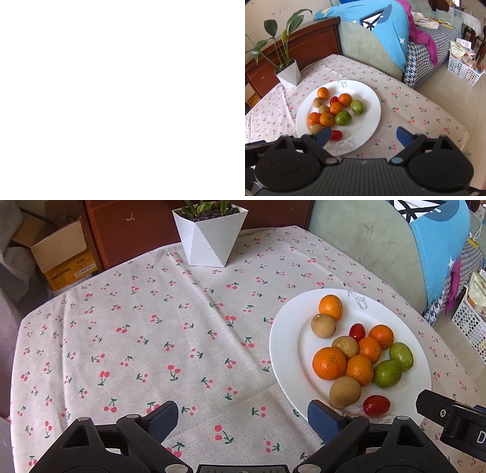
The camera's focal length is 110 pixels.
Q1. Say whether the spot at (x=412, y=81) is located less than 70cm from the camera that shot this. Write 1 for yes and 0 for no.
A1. 1

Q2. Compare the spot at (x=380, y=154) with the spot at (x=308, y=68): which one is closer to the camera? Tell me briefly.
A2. The spot at (x=380, y=154) is closest.

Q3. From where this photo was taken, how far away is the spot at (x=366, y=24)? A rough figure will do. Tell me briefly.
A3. Depth: 30cm.

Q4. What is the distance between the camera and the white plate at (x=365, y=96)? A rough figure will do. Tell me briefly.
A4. The white plate at (x=365, y=96) sits about 26cm away.

